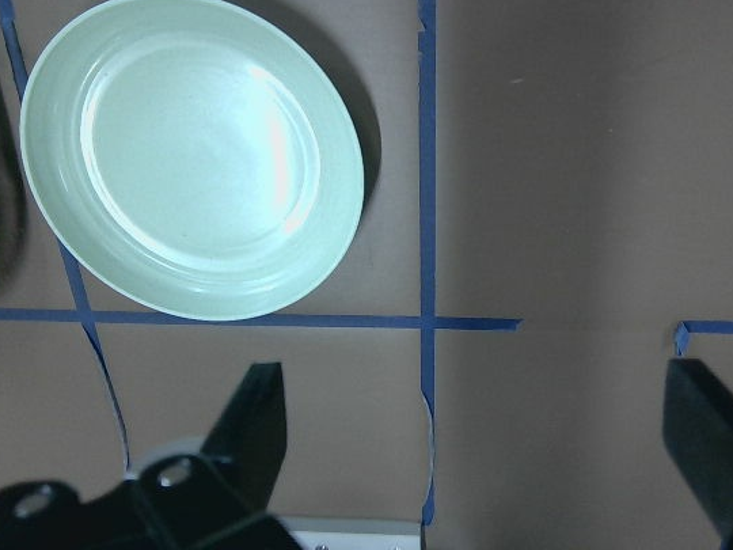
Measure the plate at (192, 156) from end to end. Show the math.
Actual size ≈ 19.5 cm
Opposite edges: (64, 28), (319, 283)
Size in pixels = √((319 - 64)² + (283 - 28)²) = 361 px
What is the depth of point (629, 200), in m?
0.38
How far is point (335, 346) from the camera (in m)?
0.44
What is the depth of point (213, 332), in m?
0.44
